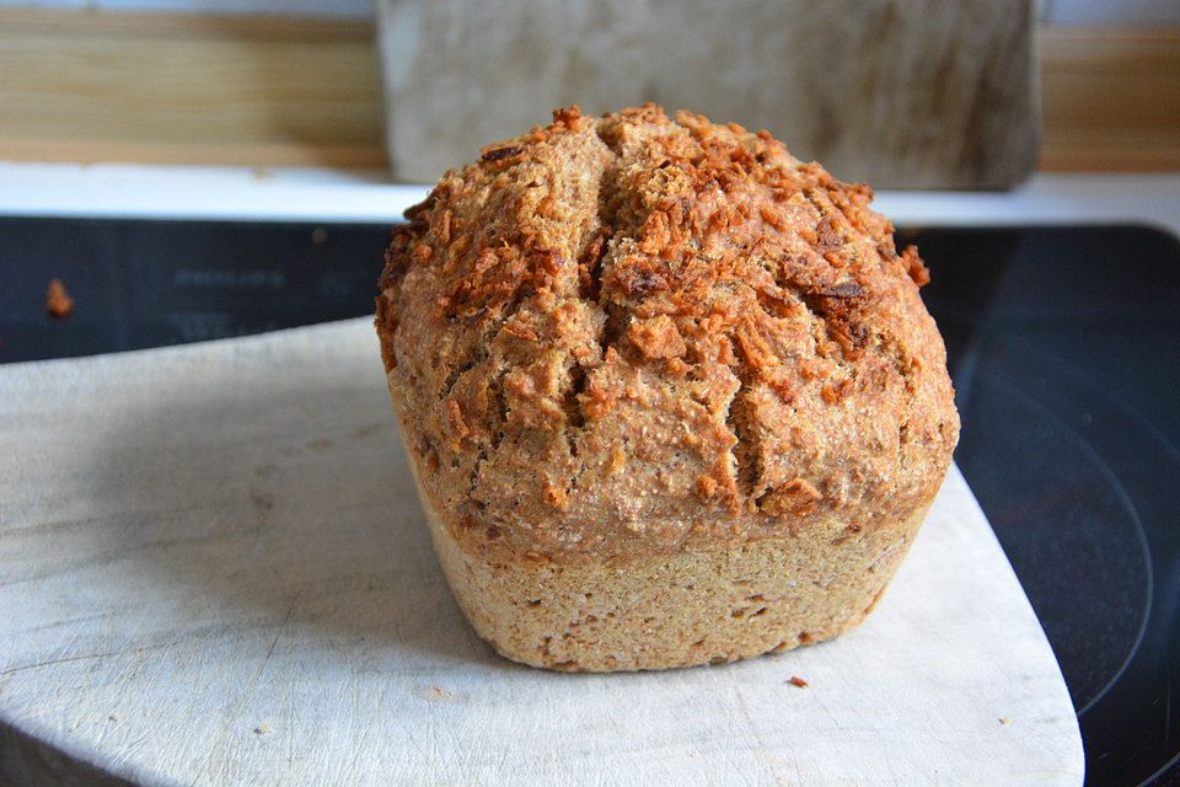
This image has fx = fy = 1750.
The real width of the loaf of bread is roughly 13.9 cm.
